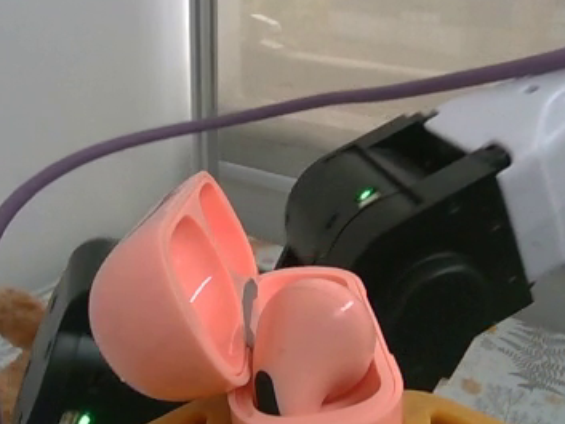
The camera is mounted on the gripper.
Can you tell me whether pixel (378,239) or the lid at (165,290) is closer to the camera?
lid at (165,290)
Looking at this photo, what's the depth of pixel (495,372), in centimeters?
66.3
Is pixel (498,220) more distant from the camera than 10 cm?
Yes
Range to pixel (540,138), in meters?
0.201
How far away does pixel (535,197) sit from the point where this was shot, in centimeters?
19.9
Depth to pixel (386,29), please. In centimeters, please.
85.9
